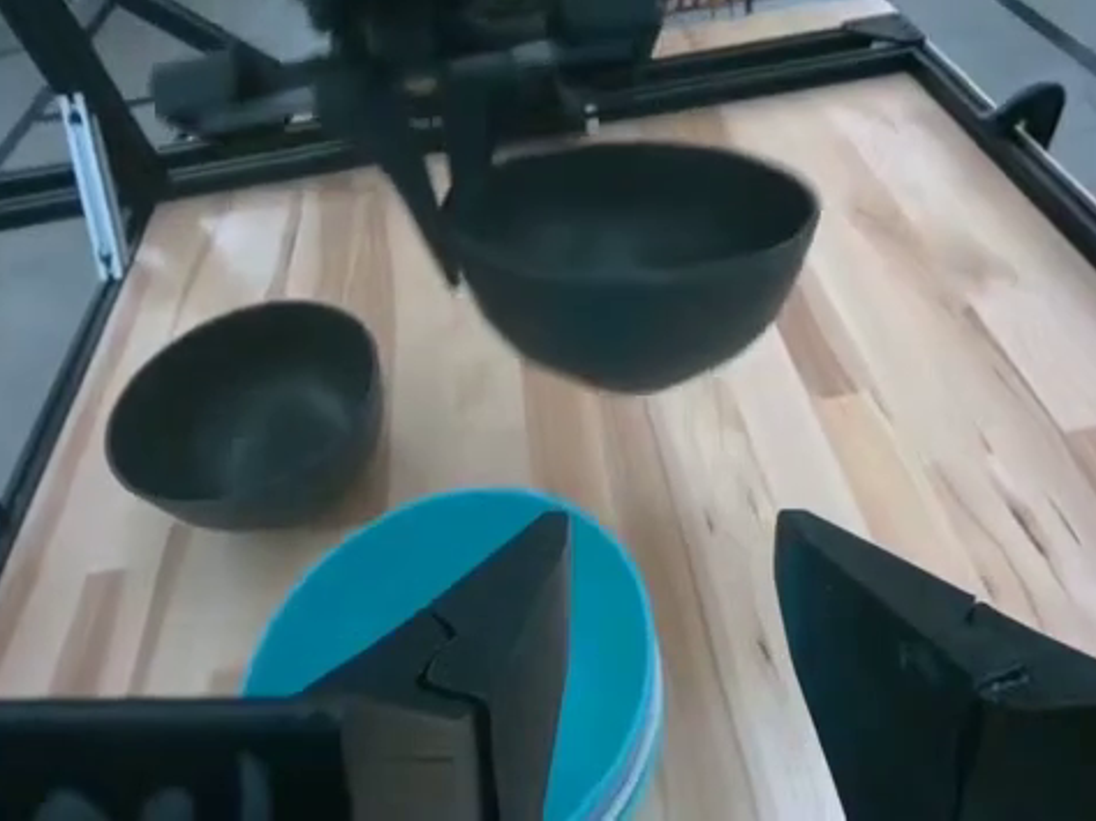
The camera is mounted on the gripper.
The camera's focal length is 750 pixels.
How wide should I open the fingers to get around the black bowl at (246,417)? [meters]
Approximately 0.150 m
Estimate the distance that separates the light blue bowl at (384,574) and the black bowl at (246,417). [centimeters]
Approximately 20.3 cm
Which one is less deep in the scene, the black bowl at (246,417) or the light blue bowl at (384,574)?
The light blue bowl
